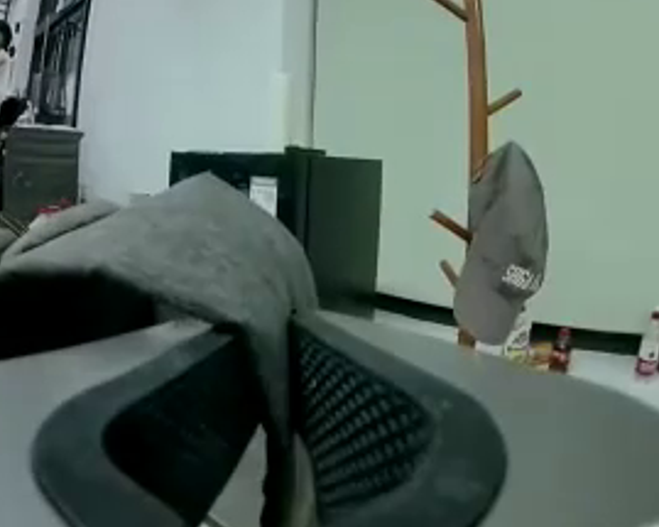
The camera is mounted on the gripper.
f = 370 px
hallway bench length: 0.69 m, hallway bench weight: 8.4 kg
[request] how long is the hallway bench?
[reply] the hallway bench is 0.69 m long.
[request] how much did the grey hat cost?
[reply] can't tell from the photo
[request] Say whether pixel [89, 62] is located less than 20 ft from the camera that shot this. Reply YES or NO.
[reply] YES
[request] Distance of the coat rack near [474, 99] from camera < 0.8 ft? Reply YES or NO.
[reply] NO
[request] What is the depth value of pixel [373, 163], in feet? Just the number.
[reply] 3.0
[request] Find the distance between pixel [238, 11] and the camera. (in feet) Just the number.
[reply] 4.8
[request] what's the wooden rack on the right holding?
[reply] a grey cap is hanging on one of its pegs.
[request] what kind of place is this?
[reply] an indoor room with pale walls
